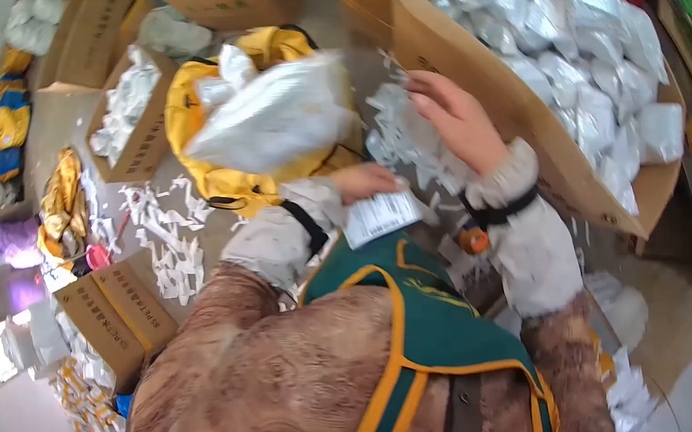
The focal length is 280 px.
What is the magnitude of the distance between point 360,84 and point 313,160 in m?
0.710

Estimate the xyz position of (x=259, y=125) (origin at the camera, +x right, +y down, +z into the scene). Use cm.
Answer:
(-10.6, -11.2, 31.5)

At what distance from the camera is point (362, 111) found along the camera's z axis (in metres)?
1.186

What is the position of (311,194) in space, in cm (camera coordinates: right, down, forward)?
(-5.1, -3.2, 40.2)

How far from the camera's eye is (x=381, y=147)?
1.213 m

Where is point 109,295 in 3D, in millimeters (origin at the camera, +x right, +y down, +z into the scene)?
(-1586, 540, 1288)

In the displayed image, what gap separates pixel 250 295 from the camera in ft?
0.908

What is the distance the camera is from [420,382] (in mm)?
165

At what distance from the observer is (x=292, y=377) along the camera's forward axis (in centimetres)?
15.5

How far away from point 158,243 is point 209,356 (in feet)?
5.676

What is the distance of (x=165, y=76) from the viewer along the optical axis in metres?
1.020

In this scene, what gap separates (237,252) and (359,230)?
8.68 inches

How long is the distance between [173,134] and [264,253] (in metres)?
0.569

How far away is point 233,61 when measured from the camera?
1.974ft

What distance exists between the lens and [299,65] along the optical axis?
0.918ft

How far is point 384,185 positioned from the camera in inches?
18.10
